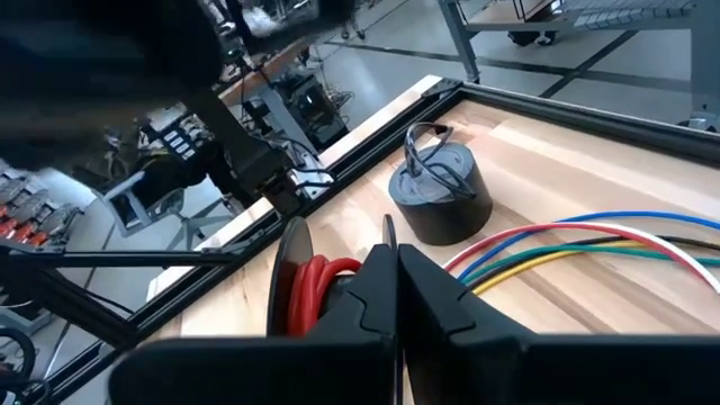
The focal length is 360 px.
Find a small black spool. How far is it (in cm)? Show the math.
Position in the image: (439, 190)
Opposite edges: (407, 136), (469, 235)
Span in pixels = √((469 − 407)² + (235 − 136)²) = 117 px
Real span ≈ 13.5 cm
Distance from the camera = focal length × real span / span in pixels = 360 × 13.5 / 117 = 41.5 cm
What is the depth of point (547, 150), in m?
0.46
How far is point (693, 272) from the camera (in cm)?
28.2
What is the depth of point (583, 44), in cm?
205.3
